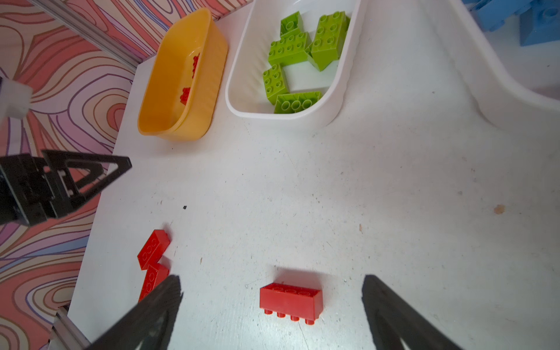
(1) Would it be false to say the lime green lego at (x=273, y=75) is to the right of the red lego at (x=150, y=254) from the camera's view?
Solution: no
(2) To pan the camera from the lime green lego at (x=273, y=75) toward the red lego at (x=150, y=254), which way should it turn, right or left?
Solution: left
(3) If this image were a map with north pointing up, which of the lime green lego at (x=273, y=75) or the red lego at (x=150, y=254) would lie further north?
Solution: the lime green lego
